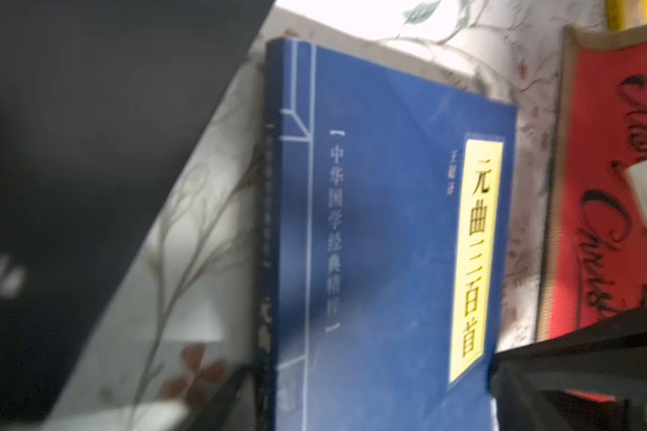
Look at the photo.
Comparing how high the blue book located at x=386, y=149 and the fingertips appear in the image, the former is higher.
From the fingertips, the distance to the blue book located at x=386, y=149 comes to 6 centimetres.
